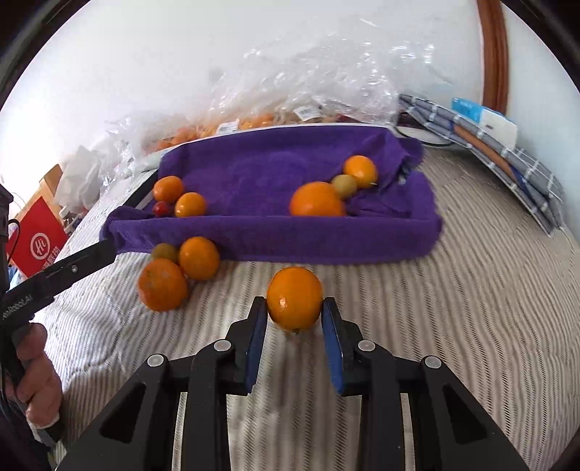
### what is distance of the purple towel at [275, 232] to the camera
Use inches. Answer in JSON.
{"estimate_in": 5.9}

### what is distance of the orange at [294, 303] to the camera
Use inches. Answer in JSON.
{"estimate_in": 4.2}

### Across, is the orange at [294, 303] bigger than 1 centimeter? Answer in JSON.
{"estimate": true}

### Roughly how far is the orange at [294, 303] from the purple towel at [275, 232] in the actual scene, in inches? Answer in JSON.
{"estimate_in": 2.3}

